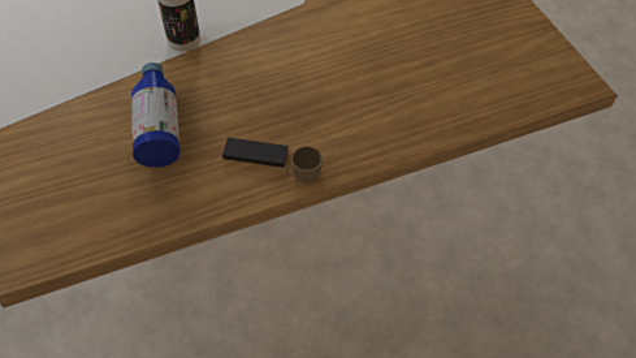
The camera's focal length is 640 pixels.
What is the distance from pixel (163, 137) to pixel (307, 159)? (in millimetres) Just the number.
190

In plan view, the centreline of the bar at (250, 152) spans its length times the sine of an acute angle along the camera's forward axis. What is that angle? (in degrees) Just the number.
9

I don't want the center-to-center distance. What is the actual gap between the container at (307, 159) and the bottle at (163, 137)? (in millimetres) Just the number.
145

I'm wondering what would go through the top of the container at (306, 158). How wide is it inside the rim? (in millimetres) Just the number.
36

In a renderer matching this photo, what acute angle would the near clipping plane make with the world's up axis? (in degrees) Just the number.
57

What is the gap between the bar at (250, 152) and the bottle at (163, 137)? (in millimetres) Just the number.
55

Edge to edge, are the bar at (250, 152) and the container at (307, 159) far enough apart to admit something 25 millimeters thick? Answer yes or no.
No.

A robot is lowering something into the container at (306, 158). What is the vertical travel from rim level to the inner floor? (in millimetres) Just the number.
25

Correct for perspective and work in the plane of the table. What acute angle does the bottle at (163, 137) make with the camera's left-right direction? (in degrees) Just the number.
79

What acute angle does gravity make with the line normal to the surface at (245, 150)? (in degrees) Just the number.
1

